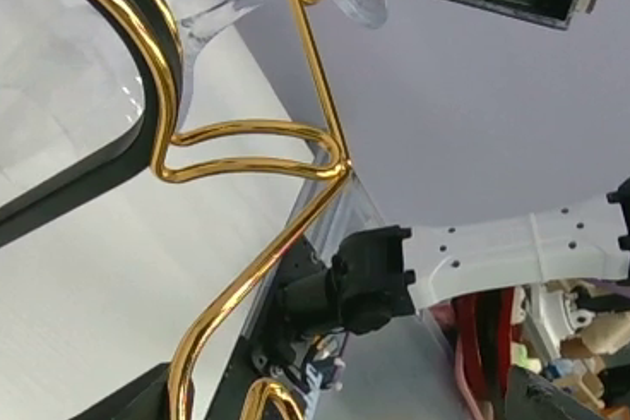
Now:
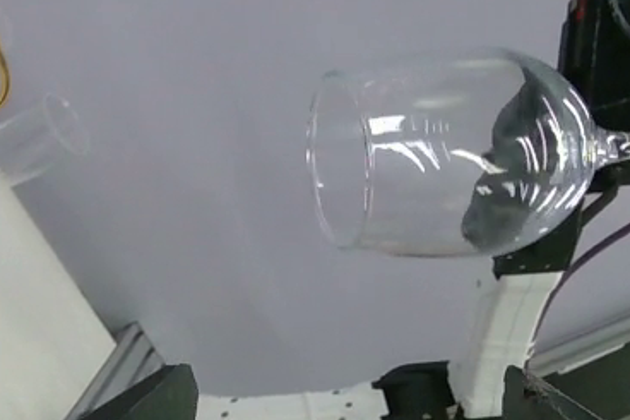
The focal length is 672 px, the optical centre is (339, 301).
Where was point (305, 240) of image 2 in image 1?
[522, 48]
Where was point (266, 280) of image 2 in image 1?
[471, 90]
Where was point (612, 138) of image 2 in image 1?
out of view
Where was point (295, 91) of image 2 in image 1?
out of view
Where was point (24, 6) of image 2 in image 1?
out of view
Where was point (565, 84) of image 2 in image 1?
moved
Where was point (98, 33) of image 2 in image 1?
out of view
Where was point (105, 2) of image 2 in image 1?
out of view
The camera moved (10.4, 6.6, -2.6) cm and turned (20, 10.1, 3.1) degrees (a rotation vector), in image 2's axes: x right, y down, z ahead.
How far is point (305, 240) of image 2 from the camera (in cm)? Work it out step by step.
Same point in image 1: (522, 48)
Lens distortion: small
With the camera's turn undone = (522, 48) rotated by (-20, -10.1, -3.1) degrees = (384, 292)
Disparity in x = 384 - 305 = 79 px
Pixels from centre = 384 - 339 = 45 px
Depth = (focal length × move right - pixels from centre × move ahead) / disparity = (672 × 10.4 - 45 × (-2.6)) / 79 = (6988.8 - (-117)) / 79 = 7105.8 / 79 = 89.9 cm
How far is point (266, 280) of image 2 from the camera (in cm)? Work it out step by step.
Same point in image 1: (471, 90)
Lens distortion: small
With the camera's turn undone = (471, 90) rotated by (-20, -10.1, -3.1) degrees = (342, 330)
Disparity in x = 342 - 266 = 76 px
Pixels from centre = 342 - 339 = 3 px
Depth = (focal length × move right - pixels from centre × move ahead) / disparity = (672 × 10.4 - 3 × (-2.6)) / 76 = (6988.8 - (-7.8)) / 76 = 6996.6 / 76 = 92.1 cm
